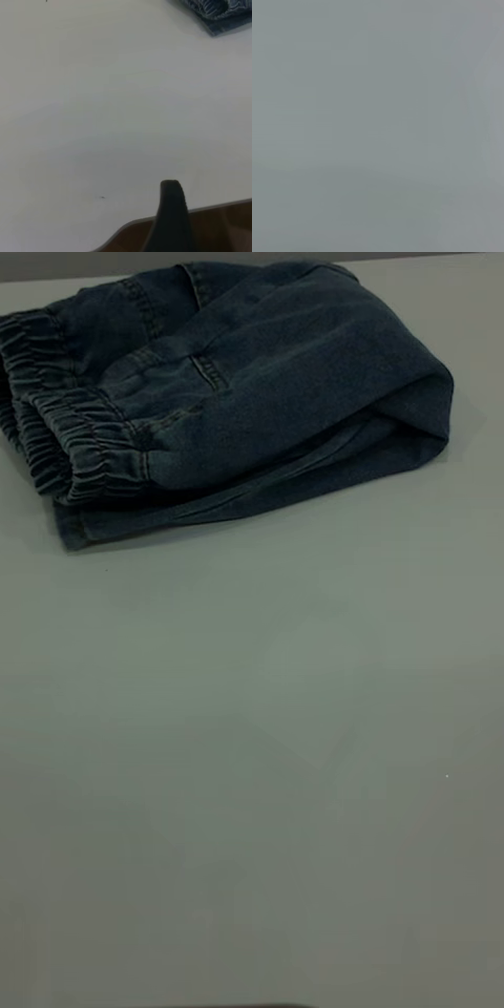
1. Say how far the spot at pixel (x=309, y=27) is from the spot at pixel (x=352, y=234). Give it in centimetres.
17.8 cm
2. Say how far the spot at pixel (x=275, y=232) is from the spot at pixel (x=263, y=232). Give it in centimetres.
0.8 cm
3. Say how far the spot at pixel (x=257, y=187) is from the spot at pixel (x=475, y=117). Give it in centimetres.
16.8 cm
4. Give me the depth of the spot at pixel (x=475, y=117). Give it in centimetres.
52.2 cm
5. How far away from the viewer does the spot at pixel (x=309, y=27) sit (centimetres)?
54.8 cm
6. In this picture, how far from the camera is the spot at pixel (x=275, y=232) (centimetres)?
44.8 cm
